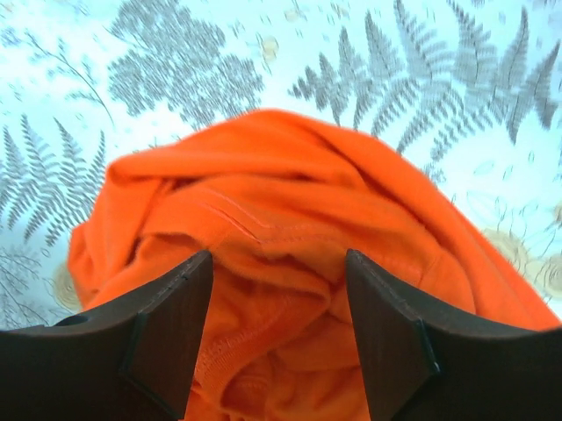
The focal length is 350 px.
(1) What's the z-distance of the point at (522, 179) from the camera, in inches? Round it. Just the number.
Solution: 8
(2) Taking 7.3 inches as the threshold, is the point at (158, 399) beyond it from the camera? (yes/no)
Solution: No.
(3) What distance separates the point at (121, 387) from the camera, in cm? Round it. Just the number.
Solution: 7
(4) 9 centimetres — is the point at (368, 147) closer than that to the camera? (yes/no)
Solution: No.
